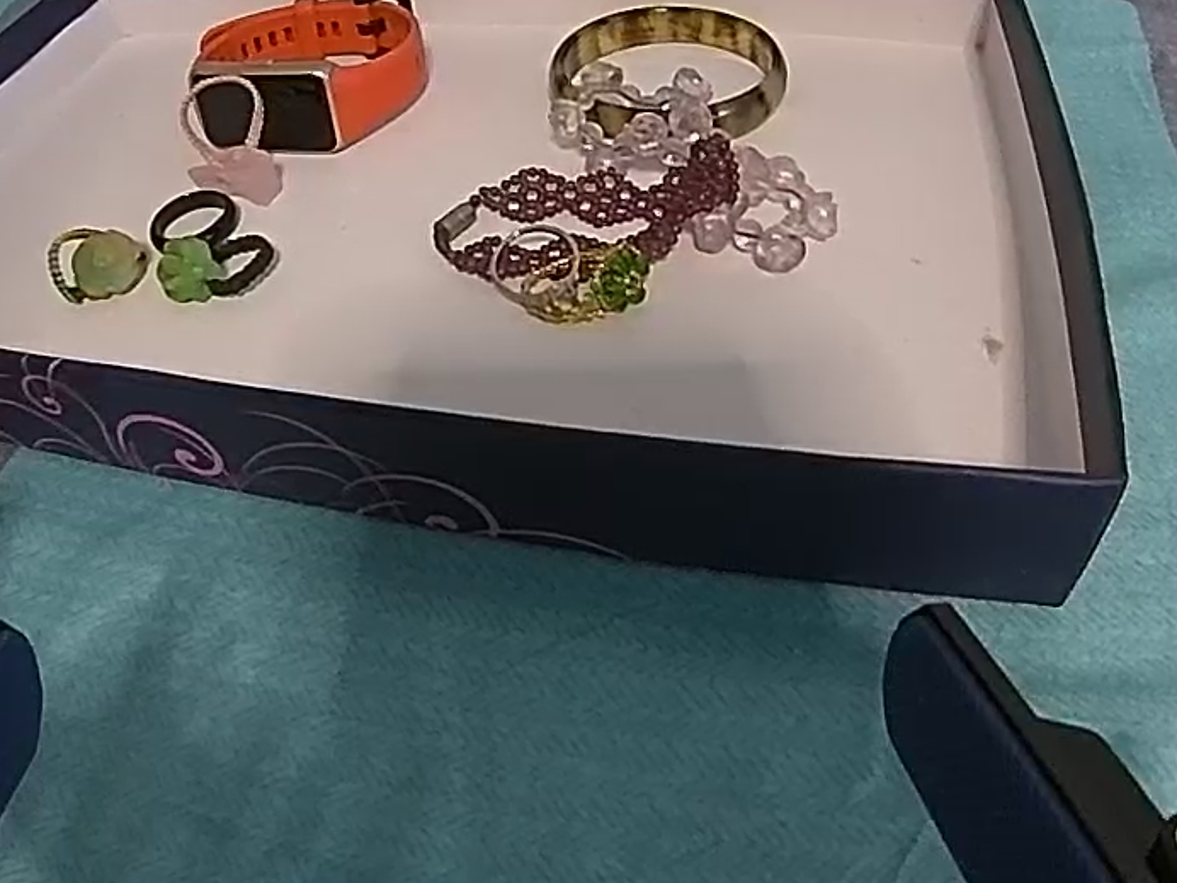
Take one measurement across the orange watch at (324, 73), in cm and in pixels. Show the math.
Actual size ≈ 6.3 cm
Endpoints: (187, 86), (426, 65)
Size in the image = sqrt((426 - 187)^2 + (86 - 65)^2) = 240 px
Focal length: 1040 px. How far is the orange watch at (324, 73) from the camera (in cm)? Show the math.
Distance from the camera = focal length * actual size / size in the image = 1040 * 6.3 / 240 = 27.3 cm
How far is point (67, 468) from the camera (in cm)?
20.1
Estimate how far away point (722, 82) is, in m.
0.26
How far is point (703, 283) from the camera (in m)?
0.21
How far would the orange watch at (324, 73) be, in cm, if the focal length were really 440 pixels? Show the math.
Distance from the camera = focal length * actual size / size in the image = 440 * 6.3 / 240 = 11.6 cm
